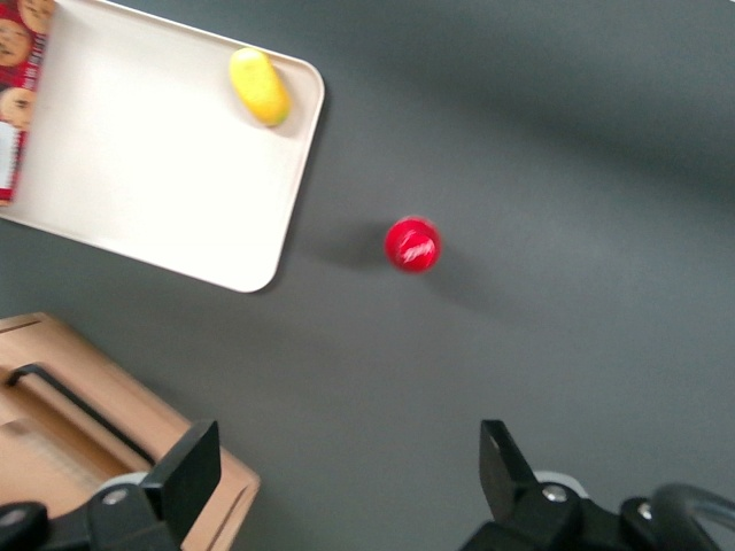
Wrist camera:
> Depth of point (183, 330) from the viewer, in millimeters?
530 millimeters
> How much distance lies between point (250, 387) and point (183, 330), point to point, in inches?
4.2 inches
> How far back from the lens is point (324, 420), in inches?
21.2 inches
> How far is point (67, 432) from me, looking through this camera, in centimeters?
41.4 centimeters
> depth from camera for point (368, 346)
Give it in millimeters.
525 millimeters
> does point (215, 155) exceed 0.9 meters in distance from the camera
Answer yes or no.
no
